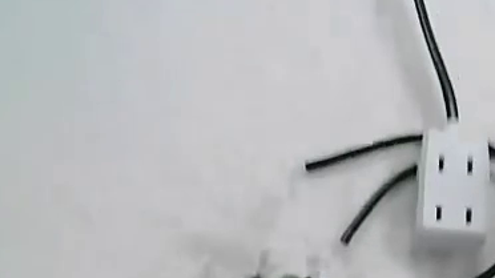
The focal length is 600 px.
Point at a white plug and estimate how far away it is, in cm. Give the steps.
Position in the image: (455, 162)
Edges: (451, 248), (455, 125)
Size in pixels = √((455 − 451)² + (248 − 125)²) = 123 px
Real size ≈ 5.2 cm
Distance = focal length × real size ÷ size in pixels = 600 × 5.2 ÷ 123 = 25.4 cm
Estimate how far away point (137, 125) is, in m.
0.309
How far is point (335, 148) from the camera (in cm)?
28.6
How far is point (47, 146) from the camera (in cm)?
31.0
